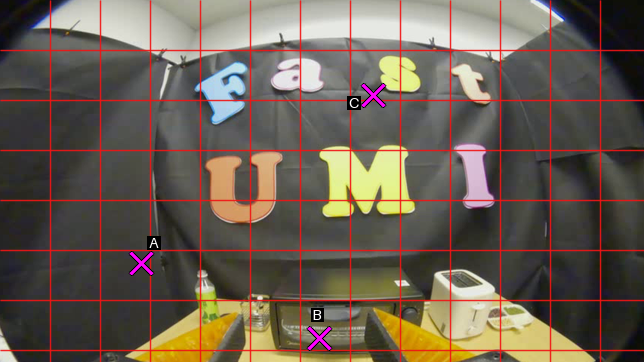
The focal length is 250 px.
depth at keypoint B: 434 millimetres
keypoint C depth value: 1021 millimetres
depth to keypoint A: 730 millimetres
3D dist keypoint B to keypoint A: 775 millimetres
